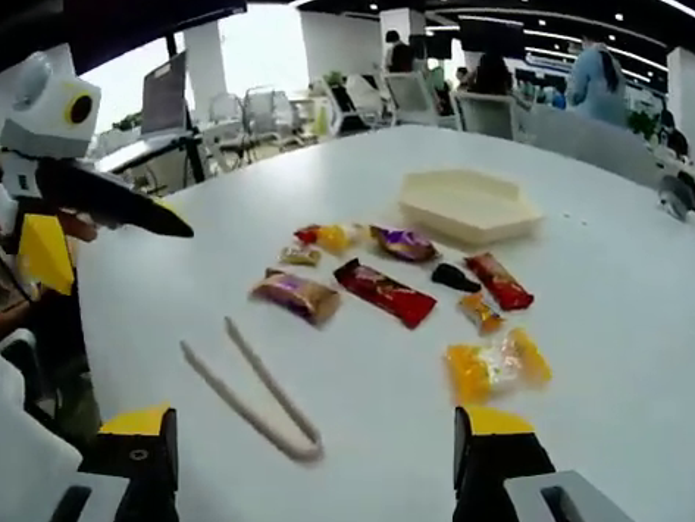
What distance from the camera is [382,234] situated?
0.331 meters

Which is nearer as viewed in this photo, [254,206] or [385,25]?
[254,206]

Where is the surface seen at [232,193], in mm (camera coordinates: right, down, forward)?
(-217, -131, 556)

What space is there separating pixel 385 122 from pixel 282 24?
348.6 centimetres

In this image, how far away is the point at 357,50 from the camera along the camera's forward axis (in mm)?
5154

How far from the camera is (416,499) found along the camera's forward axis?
13.1 centimetres

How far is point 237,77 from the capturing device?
4.089 m

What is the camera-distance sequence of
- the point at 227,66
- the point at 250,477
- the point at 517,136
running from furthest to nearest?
the point at 227,66
the point at 517,136
the point at 250,477

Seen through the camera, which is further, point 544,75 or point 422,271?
point 544,75

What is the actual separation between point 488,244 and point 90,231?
1.329 feet

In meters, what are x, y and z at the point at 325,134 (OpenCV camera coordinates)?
(-0.258, -1.624, 3.758)

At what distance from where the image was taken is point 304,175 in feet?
2.002

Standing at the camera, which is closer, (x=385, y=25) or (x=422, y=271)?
(x=422, y=271)

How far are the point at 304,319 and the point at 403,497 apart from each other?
165mm

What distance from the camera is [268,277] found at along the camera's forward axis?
30.5cm

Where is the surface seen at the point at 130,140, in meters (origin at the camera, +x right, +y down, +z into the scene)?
(-1.709, -0.987, 1.901)

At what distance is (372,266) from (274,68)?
210.26 inches

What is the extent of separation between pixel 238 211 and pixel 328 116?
3577 millimetres

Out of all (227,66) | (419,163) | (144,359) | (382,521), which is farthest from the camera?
(227,66)

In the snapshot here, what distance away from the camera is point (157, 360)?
0.714 feet

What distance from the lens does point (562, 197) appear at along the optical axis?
0.482 metres

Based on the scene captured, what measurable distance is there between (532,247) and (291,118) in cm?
430.7

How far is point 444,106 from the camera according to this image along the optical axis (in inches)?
79.66
